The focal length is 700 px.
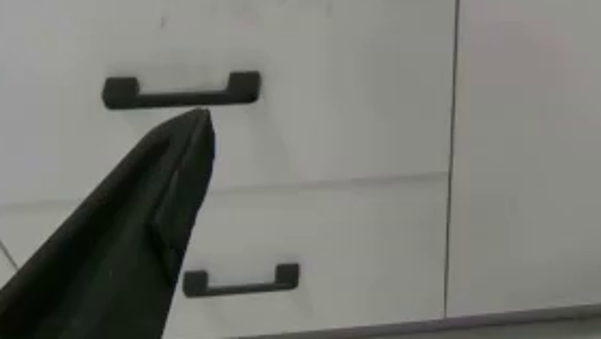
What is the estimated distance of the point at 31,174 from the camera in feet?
1.841

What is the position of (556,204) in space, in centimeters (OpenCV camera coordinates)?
(21.8, 3.0, 56.8)

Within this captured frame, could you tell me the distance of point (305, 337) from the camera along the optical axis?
794 mm

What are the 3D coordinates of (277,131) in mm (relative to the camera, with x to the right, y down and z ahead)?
(-14, -27, 521)

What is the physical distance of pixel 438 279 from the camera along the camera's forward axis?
644 mm

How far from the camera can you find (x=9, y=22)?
47.1cm

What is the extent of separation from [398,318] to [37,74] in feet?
1.274

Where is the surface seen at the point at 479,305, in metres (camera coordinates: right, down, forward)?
(0.177, 0.136, 0.673)

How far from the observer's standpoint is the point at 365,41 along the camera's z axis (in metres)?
0.463

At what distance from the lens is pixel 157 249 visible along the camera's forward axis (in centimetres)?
11.0

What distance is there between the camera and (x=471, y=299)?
2.189 feet

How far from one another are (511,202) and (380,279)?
0.147 meters

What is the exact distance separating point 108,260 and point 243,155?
1.440 feet

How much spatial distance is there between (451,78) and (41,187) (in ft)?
1.048

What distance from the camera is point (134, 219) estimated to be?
0.105 metres

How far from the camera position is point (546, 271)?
2.078 feet

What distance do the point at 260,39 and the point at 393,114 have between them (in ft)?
0.360

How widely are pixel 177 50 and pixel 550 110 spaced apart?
0.872 feet
